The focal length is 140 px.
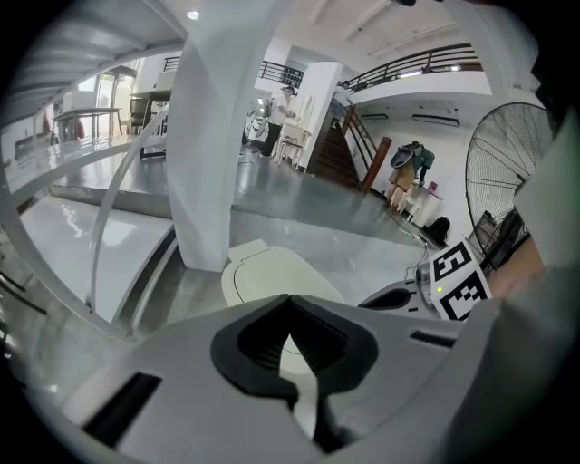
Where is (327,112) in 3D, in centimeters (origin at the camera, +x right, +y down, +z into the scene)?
(63.9, -192.1, 180.1)

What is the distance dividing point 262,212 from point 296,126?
7.463ft

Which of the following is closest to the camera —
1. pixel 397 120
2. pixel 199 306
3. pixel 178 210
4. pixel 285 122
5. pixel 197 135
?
pixel 197 135

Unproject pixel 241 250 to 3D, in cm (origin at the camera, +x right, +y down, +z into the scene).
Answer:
(-12.2, 5.6, 33.9)

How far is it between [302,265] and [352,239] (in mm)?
668

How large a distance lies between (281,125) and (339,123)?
261.2 cm

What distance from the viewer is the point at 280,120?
2380mm

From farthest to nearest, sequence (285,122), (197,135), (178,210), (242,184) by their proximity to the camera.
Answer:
(285,122)
(242,184)
(178,210)
(197,135)

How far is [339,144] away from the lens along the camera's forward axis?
3144mm

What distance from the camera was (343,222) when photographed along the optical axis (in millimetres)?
959

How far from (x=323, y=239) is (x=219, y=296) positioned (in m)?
0.68

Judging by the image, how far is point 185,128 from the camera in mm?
291

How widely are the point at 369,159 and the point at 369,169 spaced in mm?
524

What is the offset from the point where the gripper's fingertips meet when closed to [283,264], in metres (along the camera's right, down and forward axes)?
(-0.022, 0.037, 0.231)

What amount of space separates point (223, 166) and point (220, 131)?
10.5cm

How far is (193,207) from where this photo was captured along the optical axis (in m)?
0.45

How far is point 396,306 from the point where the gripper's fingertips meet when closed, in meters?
0.18

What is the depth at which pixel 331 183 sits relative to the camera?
7.261ft

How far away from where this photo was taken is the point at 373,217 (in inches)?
54.17

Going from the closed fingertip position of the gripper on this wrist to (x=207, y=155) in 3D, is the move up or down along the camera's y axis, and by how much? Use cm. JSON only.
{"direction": "up", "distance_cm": 28.1}

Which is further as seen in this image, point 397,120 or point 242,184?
point 397,120

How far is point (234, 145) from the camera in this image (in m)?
0.42

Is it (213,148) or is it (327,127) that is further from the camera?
(327,127)

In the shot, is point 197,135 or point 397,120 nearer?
point 197,135

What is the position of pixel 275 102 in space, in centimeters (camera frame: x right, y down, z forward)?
(-26.7, -261.9, 221.7)

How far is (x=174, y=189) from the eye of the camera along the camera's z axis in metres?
0.40

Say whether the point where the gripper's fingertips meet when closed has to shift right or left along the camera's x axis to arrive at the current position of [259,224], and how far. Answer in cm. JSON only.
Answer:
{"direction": "left", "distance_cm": 16.6}
